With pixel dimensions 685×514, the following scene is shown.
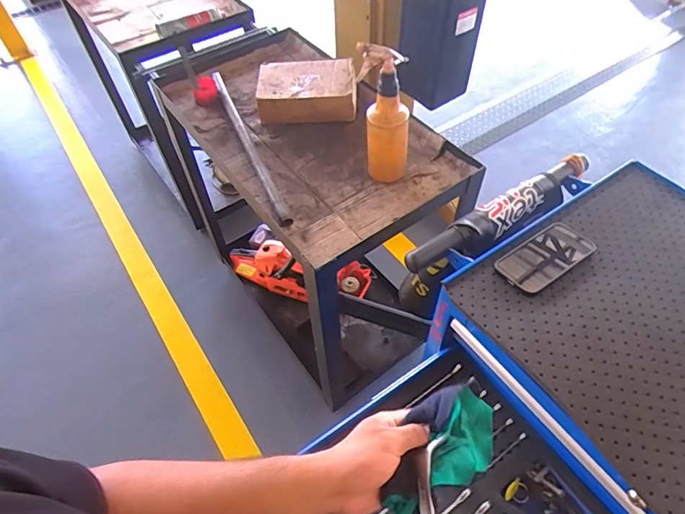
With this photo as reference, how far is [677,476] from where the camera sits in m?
0.501

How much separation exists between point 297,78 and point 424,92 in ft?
1.524

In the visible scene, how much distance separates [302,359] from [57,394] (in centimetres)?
93.0

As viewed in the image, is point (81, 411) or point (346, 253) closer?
point (346, 253)

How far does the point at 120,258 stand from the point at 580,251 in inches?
75.33

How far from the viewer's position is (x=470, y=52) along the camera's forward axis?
53.04 inches

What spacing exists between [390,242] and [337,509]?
1331 millimetres

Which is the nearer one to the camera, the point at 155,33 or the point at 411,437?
the point at 411,437

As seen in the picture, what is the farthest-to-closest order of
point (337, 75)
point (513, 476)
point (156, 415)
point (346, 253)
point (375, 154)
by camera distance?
point (156, 415) > point (337, 75) > point (375, 154) > point (346, 253) > point (513, 476)

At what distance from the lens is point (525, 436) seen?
26.88 inches

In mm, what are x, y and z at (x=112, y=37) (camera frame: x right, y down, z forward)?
(-854, -815, 1681)

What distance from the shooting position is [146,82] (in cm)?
132.8

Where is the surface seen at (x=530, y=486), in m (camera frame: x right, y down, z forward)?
(0.278, 0.338, 0.666)

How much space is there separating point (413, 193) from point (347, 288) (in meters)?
0.779

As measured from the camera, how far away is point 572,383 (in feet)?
1.807

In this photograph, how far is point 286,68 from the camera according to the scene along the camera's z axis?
121.4cm

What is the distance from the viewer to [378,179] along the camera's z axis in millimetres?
1025

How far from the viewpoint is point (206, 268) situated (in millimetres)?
1942

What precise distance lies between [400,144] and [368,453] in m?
0.689

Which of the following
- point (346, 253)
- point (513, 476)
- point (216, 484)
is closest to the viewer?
point (216, 484)

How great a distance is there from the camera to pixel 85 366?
1.766 meters

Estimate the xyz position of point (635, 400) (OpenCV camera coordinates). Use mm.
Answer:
(353, 173, 545)

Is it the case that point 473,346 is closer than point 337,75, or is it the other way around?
point 473,346
